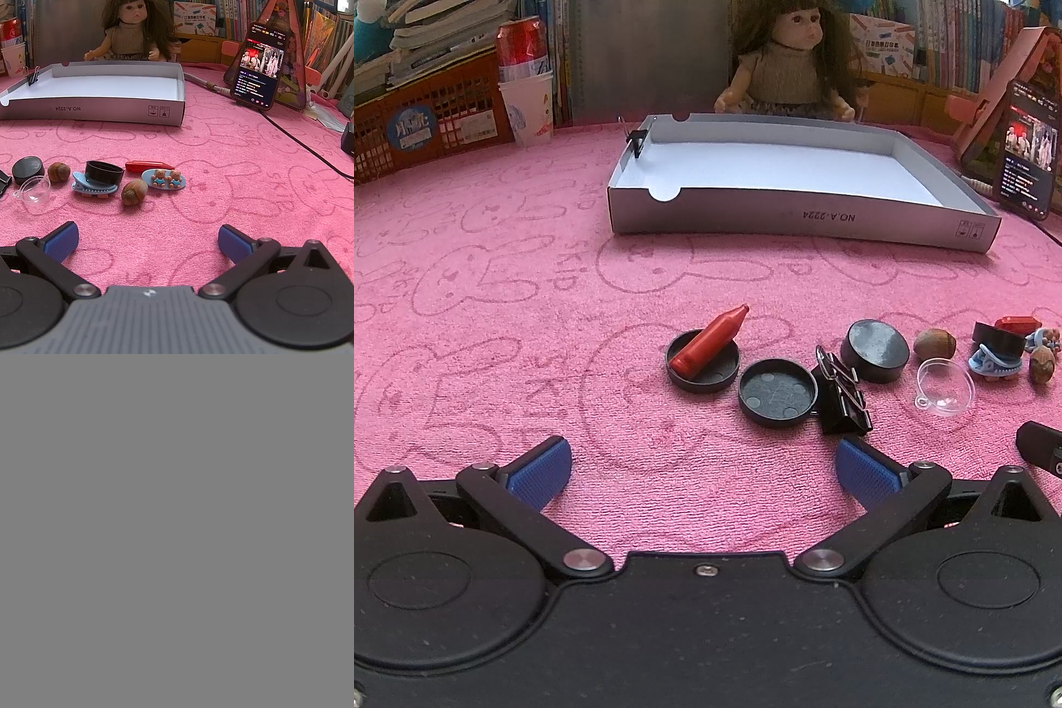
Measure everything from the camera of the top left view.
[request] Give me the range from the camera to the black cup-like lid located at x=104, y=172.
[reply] 174 mm
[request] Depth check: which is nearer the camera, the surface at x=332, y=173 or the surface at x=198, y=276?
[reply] the surface at x=198, y=276
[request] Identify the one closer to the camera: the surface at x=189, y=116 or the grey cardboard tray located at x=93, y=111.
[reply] the grey cardboard tray located at x=93, y=111
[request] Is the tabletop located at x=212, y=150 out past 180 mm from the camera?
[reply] yes
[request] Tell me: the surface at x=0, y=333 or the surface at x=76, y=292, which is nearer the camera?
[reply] the surface at x=0, y=333
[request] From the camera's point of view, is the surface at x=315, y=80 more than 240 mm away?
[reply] yes
